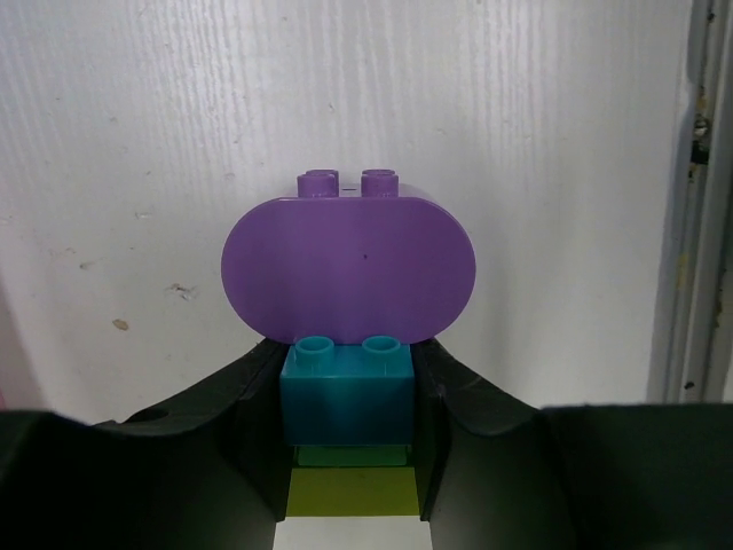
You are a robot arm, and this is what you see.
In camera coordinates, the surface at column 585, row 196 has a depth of one hundred sixty-three millimetres.
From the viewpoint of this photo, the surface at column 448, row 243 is one hundred ten millimetres away.
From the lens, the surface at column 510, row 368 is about one hundred eighty-one millimetres away.
